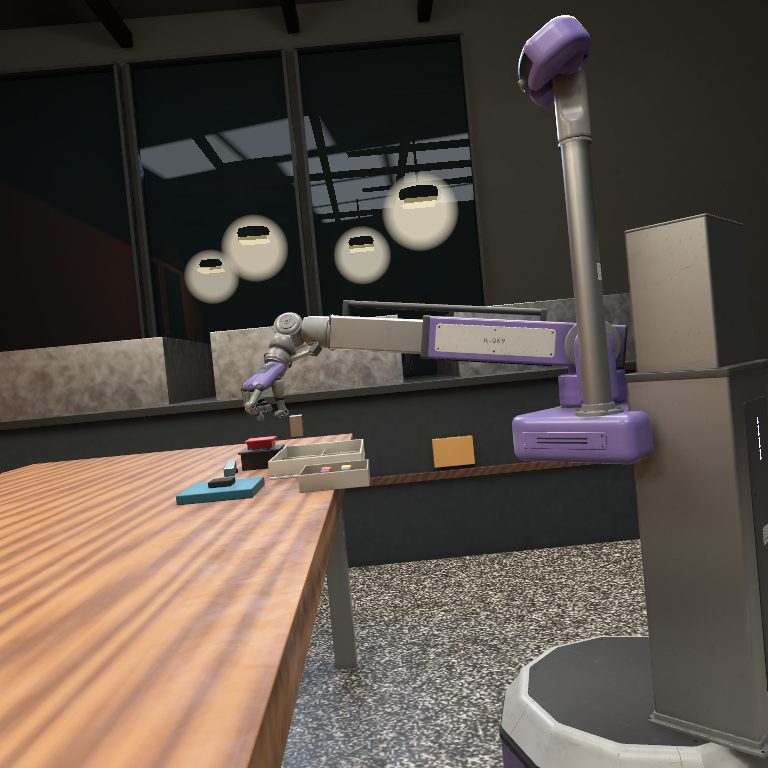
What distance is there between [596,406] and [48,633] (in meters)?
0.960

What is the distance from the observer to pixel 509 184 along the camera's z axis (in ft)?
18.890

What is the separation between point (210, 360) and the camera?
4548mm

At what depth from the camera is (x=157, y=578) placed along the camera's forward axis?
76.5 cm

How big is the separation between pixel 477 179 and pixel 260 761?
5.768 metres

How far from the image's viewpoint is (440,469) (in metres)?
3.331

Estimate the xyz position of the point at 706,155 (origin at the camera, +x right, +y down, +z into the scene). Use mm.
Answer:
(2783, -1972, 5781)

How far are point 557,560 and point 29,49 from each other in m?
5.853

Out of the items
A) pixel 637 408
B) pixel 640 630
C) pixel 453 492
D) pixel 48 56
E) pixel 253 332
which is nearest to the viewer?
pixel 637 408

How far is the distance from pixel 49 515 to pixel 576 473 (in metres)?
2.633

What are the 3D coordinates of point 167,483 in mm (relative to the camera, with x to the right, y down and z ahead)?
(-492, 226, 1523)

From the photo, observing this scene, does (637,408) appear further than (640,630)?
No

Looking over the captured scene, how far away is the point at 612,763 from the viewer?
120.9 centimetres

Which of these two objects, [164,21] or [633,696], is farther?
[164,21]

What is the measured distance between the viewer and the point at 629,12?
5.742 m

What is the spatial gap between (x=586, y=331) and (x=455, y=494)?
86.06 inches

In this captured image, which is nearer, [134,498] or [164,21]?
[134,498]

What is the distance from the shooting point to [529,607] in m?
2.590

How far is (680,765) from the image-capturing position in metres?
1.178

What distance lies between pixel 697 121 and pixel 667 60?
58.2 centimetres

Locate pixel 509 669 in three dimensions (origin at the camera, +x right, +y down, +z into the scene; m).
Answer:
(0.392, 0.892, 2.093)

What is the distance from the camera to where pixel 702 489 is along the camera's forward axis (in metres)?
1.187

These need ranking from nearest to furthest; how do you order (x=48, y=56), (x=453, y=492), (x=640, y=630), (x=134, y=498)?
(x=134, y=498), (x=640, y=630), (x=453, y=492), (x=48, y=56)
